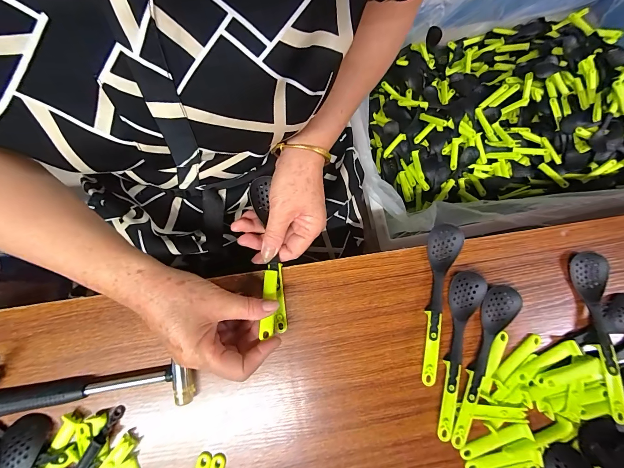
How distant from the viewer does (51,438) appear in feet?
0.989

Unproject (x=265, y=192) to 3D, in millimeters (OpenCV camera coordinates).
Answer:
(-56, -49, 349)

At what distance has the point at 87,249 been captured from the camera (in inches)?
9.94

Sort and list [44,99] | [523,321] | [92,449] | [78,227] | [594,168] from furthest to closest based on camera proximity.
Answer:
1. [594,168]
2. [523,321]
3. [92,449]
4. [78,227]
5. [44,99]

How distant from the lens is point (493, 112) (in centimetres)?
74.8

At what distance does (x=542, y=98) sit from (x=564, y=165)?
177 millimetres

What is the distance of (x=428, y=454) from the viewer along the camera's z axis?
31.3cm

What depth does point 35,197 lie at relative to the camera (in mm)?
257

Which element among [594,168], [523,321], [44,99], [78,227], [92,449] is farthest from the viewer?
[594,168]

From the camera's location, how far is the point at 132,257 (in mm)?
262

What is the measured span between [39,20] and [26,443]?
0.376m

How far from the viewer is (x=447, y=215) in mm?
606

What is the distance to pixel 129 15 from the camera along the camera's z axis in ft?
0.499

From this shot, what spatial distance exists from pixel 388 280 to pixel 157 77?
0.289m

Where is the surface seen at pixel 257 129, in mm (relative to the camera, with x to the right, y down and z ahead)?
(-42, -80, 224)

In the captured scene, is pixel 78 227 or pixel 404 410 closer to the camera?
pixel 78 227

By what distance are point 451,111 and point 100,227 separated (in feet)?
2.637

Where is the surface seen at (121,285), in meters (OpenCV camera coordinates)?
(-0.165, 0.044, 0.254)

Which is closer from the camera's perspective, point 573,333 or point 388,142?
point 573,333

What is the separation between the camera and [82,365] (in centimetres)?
32.0

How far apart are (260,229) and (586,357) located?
39.6 cm
